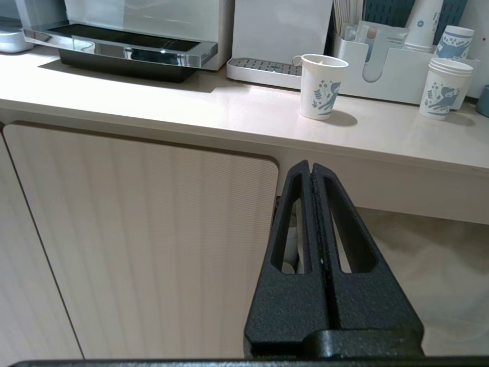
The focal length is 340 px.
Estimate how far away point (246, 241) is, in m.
0.580
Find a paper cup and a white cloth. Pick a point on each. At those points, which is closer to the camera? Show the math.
Paper cup: at (452, 49), depth ~ 65.7 cm
White cloth: at (488, 278), depth ~ 76.2 cm
Compare the depths: 65.7 < 76.2
Closer: paper cup
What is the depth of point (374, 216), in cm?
82.4
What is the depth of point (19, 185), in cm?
53.5
